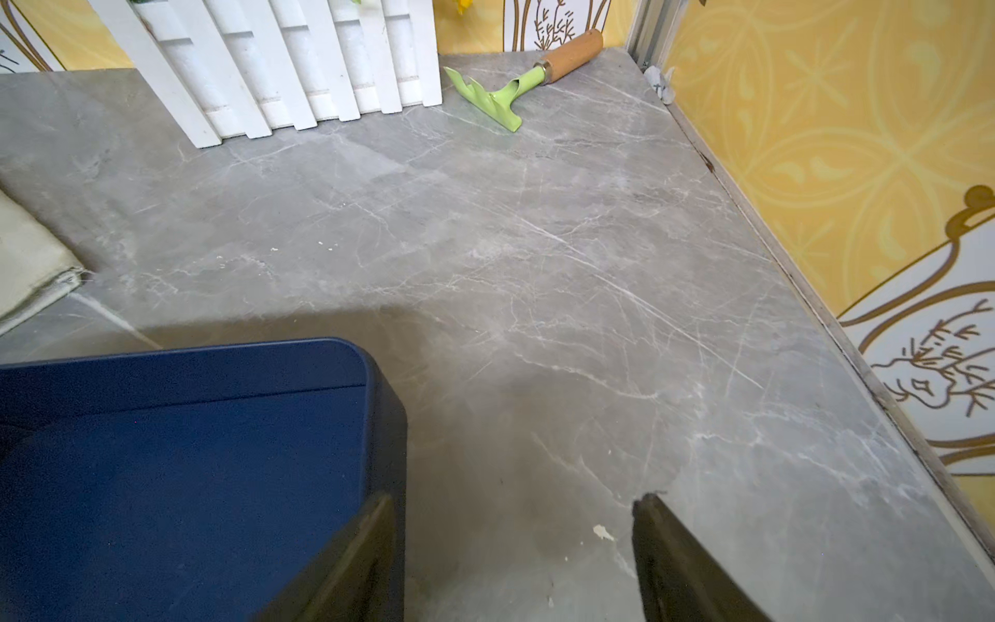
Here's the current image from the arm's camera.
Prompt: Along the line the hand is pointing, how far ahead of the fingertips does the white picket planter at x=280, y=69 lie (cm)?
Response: 24.6

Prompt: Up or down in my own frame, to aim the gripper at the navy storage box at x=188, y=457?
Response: down

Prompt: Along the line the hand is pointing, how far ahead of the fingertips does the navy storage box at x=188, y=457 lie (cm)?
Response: 5.9

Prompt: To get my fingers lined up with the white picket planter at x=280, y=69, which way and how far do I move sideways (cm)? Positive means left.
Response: +17.0

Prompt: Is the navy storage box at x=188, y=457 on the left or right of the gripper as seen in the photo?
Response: left

